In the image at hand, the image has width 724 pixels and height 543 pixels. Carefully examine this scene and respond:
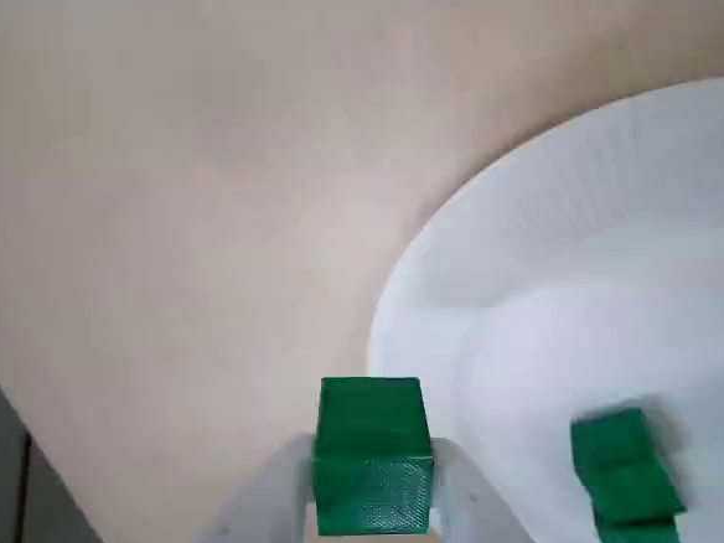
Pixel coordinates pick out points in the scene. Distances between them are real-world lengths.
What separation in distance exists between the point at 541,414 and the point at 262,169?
110mm

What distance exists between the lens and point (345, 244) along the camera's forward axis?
5.16 inches

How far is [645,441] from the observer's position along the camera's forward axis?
118 mm

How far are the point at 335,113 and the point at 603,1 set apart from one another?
0.063m

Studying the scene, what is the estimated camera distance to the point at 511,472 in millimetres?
138

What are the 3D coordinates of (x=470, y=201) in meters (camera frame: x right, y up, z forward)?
(0.026, 0.017, 0.111)

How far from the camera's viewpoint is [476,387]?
0.132m

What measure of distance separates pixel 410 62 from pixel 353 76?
1.5 centimetres

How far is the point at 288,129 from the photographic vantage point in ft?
0.406

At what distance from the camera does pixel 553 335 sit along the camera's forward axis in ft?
0.398

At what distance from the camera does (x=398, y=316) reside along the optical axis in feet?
0.420

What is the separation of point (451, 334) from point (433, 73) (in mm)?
69

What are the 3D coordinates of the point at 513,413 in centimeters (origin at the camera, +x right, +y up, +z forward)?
(4.5, -4.2, 13.2)

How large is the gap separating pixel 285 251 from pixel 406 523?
83 millimetres

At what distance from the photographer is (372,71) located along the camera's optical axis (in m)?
0.114

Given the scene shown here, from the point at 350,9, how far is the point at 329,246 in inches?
2.41

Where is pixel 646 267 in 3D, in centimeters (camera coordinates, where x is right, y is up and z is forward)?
(6.7, 0.1, 11.1)

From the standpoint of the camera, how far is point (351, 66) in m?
0.115
